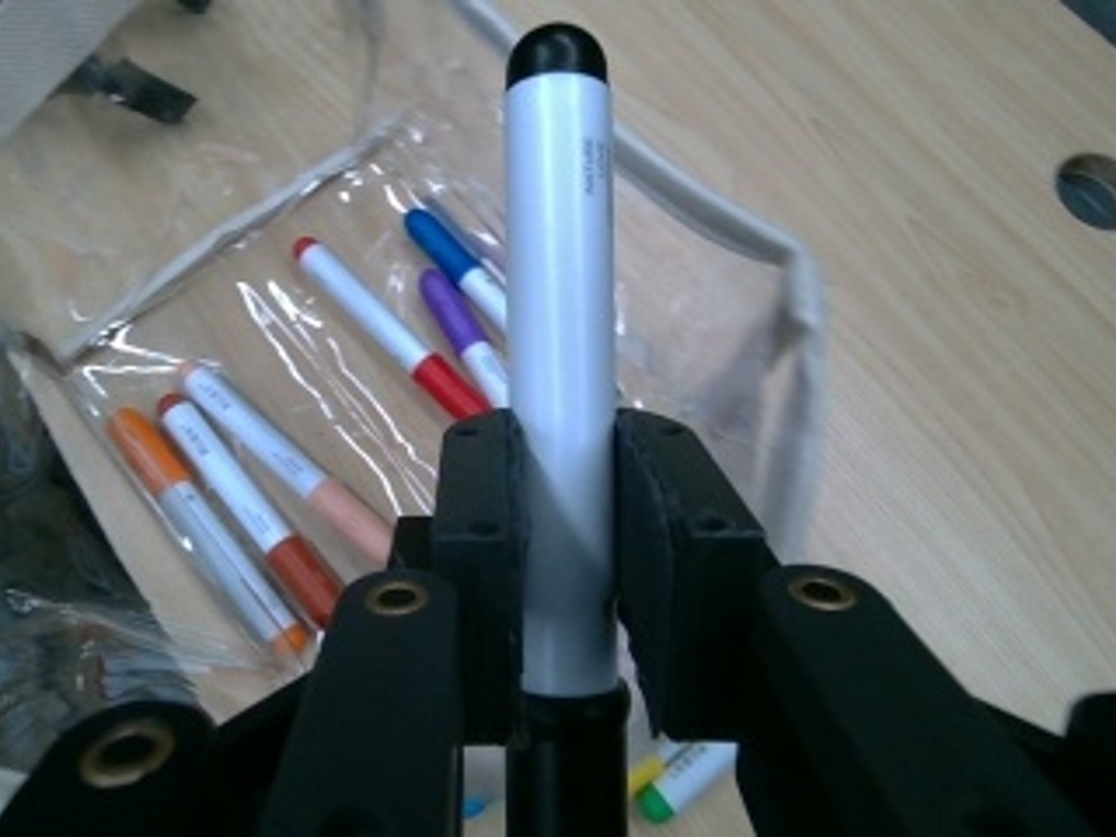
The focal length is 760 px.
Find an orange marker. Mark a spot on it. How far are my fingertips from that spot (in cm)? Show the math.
Where the fingertips would meet: pixel (557, 463), depth ~ 11.2 cm
Orange marker: pixel (158, 465), depth ~ 32.7 cm
Ahead = object depth - fingertip depth = 32.7 - 11.2 = 21.5 cm
Right of the fingertips ~ -15.5 cm
Down from the fingertips ~ 1.4 cm
Total distance = sqrt(ahead**2 + right**2 + down**2) = sqrt(21.5**2 + (-15.5)**2 + 1.4**2) = 26.5 cm
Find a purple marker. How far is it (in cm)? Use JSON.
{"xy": [444, 301], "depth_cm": 35.4}
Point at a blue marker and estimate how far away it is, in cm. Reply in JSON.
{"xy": [430, 235], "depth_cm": 36.6}
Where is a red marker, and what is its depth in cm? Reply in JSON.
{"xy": [423, 364], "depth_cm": 34.3}
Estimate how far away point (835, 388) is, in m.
0.363
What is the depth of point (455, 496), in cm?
8.4
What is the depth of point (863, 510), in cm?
34.4
